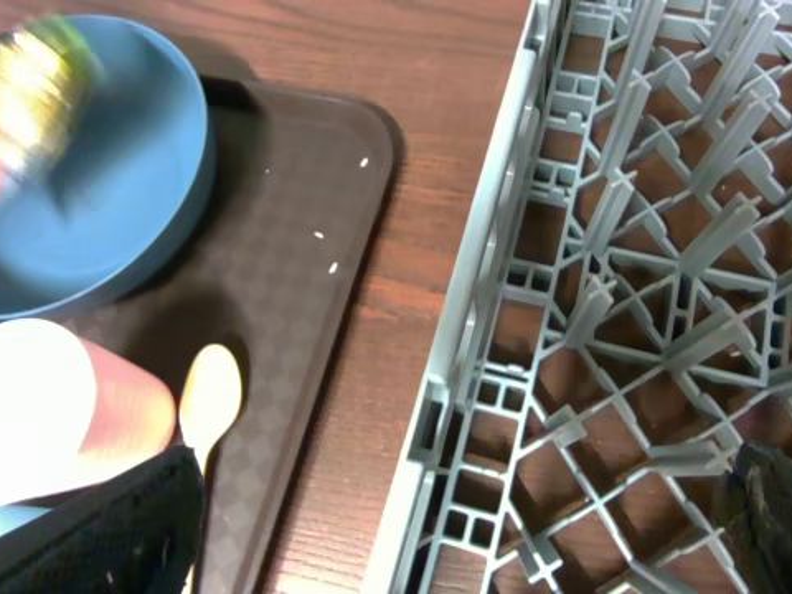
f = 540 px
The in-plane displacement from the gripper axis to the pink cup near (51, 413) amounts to 16.7 centimeters to the left and 6.5 centimeters down.
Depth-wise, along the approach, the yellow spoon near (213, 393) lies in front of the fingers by 17.2 centimeters.
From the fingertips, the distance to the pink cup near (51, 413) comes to 20.8 centimeters.
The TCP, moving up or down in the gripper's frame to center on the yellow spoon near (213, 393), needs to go 10.1 centimeters down.
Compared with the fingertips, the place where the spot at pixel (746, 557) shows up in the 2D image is lower.
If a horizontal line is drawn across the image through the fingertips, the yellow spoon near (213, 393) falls above it.
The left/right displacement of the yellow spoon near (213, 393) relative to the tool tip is 13.4 centimeters to the left.
